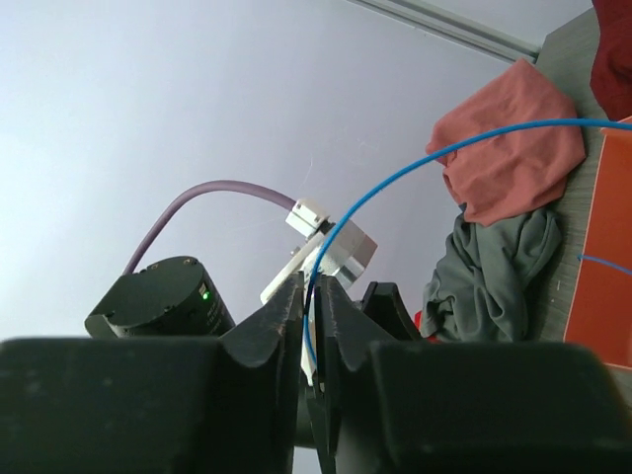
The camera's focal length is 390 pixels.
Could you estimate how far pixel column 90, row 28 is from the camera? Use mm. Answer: 652 mm.
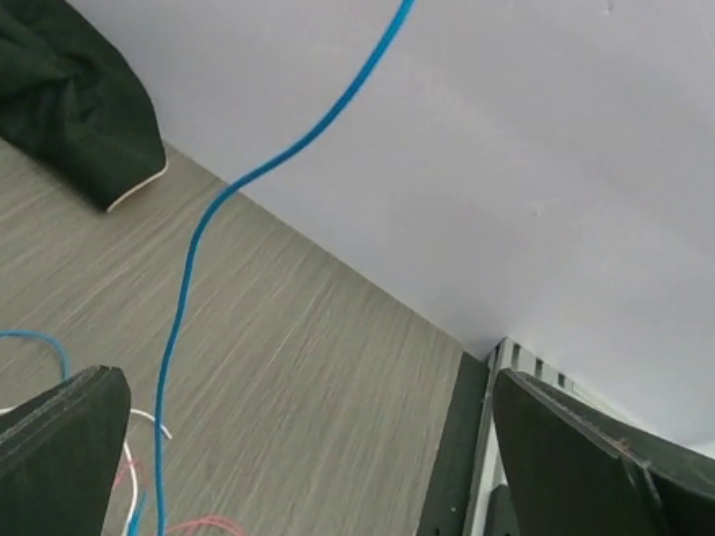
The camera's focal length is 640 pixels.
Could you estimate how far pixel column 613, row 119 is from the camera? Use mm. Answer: 572 mm.
